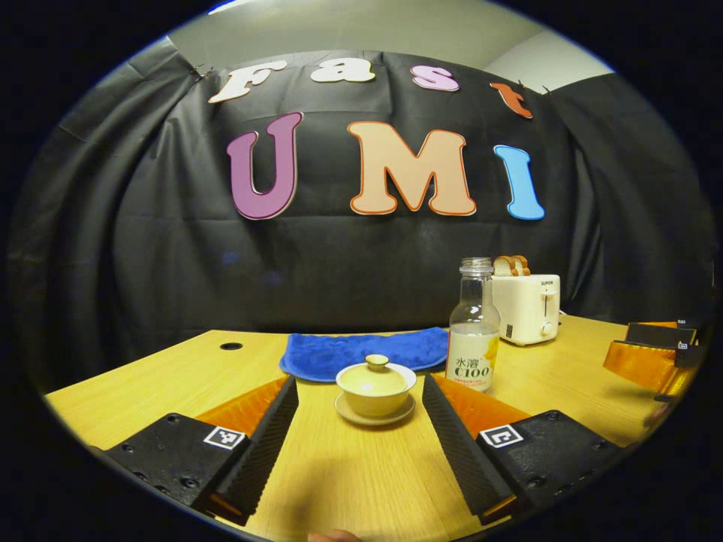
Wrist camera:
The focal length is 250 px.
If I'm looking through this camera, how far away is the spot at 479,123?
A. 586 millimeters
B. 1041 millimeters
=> A.
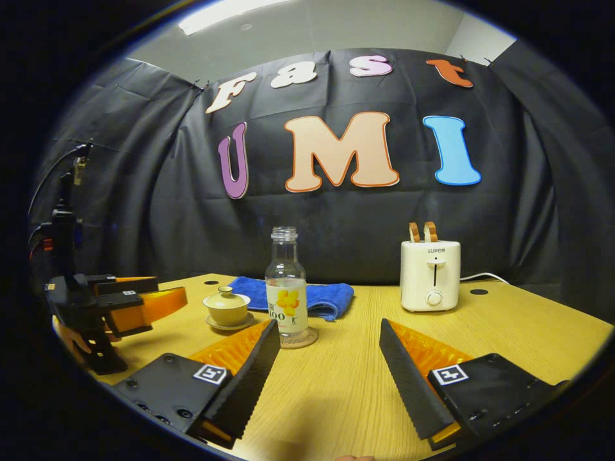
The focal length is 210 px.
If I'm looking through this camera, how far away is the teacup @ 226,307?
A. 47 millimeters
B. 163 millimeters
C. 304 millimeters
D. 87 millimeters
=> C.
